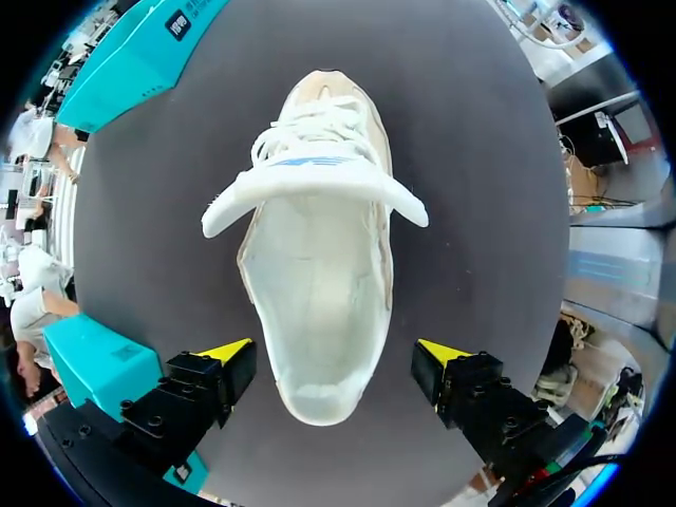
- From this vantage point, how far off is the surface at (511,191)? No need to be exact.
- 21 centimetres
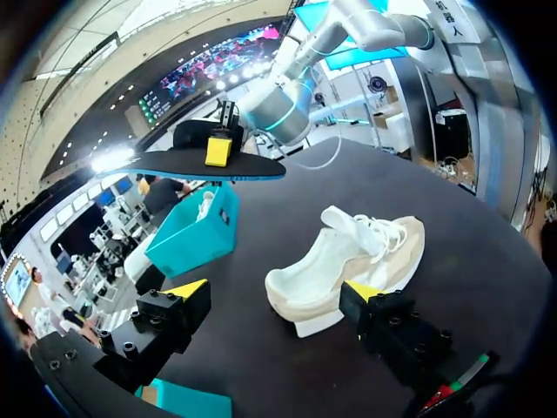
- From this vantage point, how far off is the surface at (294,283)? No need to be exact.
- 25 centimetres
